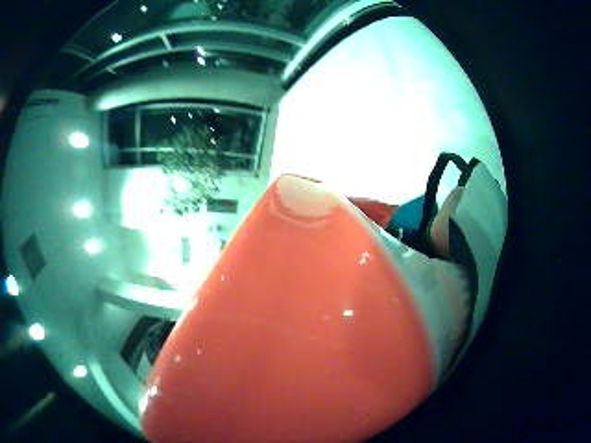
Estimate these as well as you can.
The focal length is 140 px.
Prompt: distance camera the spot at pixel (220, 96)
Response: It's roughly 1.80 meters from the lens.

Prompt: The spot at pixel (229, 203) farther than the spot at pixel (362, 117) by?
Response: Estimated 2.95 meters.

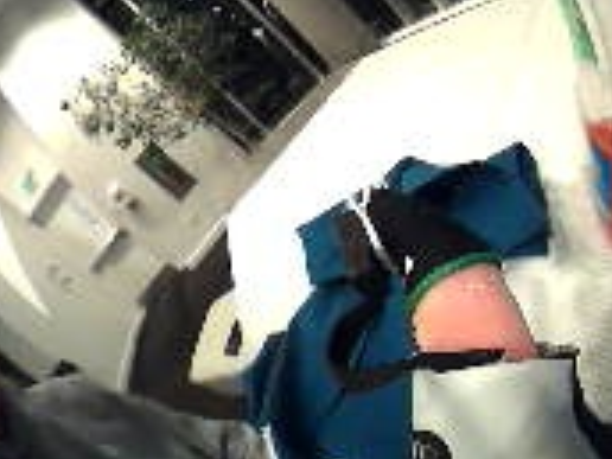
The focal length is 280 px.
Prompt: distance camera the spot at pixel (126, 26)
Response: It's roughly 2.34 meters from the lens.

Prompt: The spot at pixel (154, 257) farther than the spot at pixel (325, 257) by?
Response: Estimated 2.94 meters.

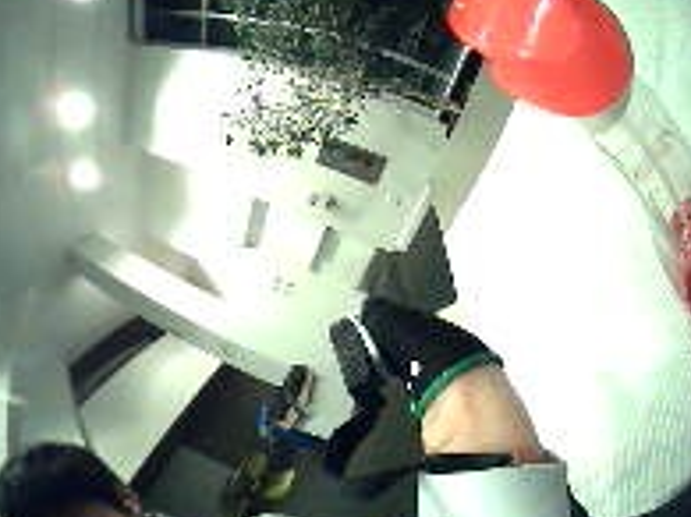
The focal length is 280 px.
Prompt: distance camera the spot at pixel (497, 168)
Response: It's roughly 0.53 meters from the lens.

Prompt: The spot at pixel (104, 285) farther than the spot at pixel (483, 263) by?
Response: Estimated 2.41 meters.

